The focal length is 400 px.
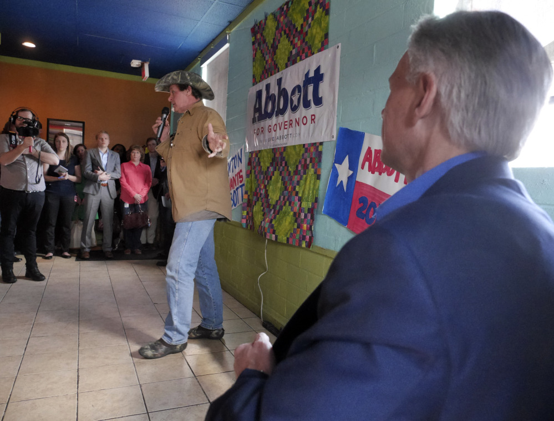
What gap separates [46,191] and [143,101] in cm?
249

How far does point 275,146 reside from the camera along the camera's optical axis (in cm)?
312

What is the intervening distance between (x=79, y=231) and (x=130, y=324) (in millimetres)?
3226

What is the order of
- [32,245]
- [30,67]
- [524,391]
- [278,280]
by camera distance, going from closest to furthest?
[524,391] < [278,280] < [32,245] < [30,67]

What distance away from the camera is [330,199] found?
2484 mm

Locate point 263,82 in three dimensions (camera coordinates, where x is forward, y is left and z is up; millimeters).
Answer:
(3330, 111, 1067)

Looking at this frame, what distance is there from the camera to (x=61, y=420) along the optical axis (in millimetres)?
1813

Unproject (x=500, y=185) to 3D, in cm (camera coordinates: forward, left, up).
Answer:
(56, -31, 4)

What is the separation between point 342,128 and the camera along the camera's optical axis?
94.5 inches

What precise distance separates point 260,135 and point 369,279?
9.81 ft

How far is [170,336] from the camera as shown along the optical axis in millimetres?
2541

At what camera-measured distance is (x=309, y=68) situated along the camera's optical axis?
106 inches

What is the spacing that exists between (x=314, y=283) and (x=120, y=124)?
541 cm

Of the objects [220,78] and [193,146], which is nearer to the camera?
[193,146]

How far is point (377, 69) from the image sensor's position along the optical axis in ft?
7.04

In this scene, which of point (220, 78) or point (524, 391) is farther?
point (220, 78)

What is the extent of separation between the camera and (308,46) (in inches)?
107

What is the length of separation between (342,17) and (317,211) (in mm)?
1204

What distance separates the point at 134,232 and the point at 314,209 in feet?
12.9

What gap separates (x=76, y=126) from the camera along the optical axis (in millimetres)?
6504

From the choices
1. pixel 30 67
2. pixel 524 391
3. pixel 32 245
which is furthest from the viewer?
pixel 30 67

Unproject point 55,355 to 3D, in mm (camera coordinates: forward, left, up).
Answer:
(2459, 1364, -894)
